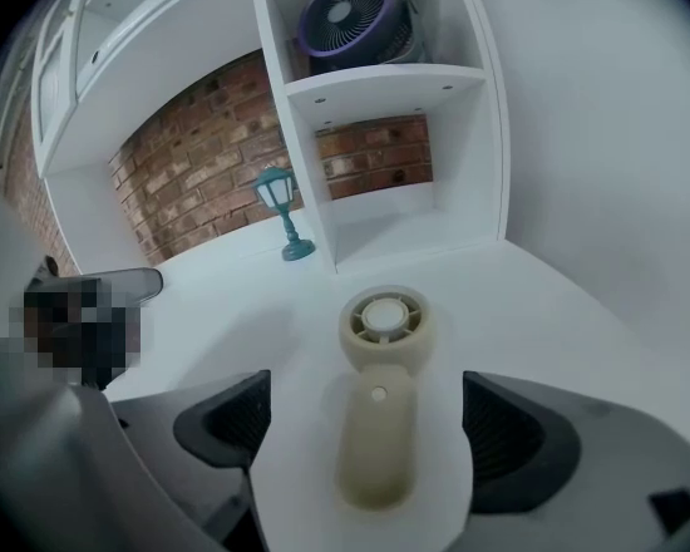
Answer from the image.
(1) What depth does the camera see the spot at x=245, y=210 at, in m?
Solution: 0.550 metres
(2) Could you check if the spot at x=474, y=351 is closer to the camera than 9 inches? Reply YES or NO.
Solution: YES
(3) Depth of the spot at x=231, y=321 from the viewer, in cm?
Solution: 27.8 centimetres
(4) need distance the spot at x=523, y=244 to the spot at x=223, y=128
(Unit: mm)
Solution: 879 millimetres
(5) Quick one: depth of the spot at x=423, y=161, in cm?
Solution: 48.0 centimetres
